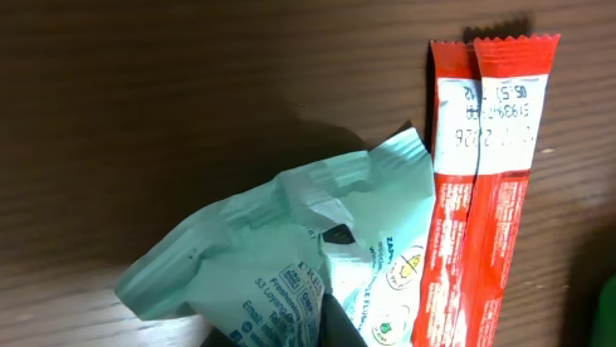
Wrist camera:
closer one (pixel 58,296, pixel 577,140) - Pixel 58,296.
pixel 304,336 distance to camera - 77 millimeters.
pixel 445,126 camera range - 109 millimeters.
pixel 67,82 distance from lens - 80 millimeters.
depth reading for pixel 296,89 - 97 millimeters.
